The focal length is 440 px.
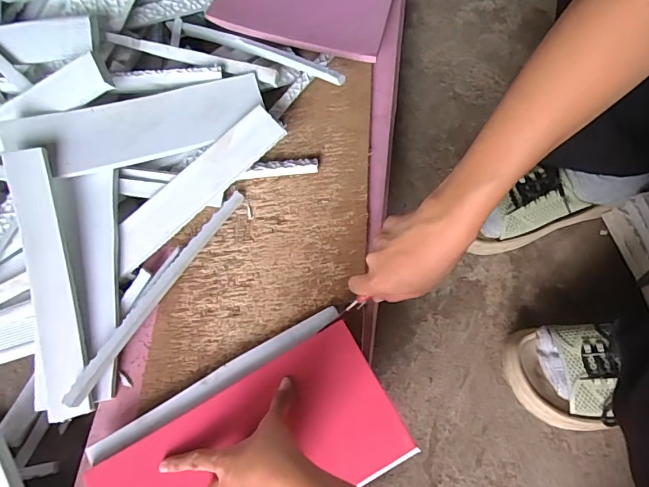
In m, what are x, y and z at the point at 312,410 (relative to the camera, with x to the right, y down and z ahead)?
(-0.011, 0.154, 0.414)

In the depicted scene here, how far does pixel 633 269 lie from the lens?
1.715 feet

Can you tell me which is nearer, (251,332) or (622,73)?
(622,73)

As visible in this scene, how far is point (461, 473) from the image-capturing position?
47.5cm

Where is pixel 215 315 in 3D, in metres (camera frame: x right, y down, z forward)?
(-0.117, 0.077, 0.484)

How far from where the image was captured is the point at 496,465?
1.559 feet

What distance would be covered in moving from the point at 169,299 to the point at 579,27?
1.466ft

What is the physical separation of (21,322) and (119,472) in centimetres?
21.8

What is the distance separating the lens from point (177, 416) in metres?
0.434

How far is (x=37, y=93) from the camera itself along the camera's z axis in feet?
1.612

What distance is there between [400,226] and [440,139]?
0.285 metres

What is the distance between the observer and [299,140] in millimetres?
539

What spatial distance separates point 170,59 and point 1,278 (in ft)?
1.048

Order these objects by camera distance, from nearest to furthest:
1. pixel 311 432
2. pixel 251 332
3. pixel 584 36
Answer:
1. pixel 584 36
2. pixel 311 432
3. pixel 251 332

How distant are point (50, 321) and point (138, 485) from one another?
0.620 ft

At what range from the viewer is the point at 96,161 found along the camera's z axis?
48.7cm

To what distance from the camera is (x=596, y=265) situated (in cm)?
53.8

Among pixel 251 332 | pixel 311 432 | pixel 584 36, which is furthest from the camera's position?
pixel 251 332

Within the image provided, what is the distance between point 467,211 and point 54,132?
0.435 metres

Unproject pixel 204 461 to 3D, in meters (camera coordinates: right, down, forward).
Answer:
(-0.102, 0.186, 0.391)

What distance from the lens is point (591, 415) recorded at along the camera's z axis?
0.454 metres

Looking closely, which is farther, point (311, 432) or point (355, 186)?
point (355, 186)
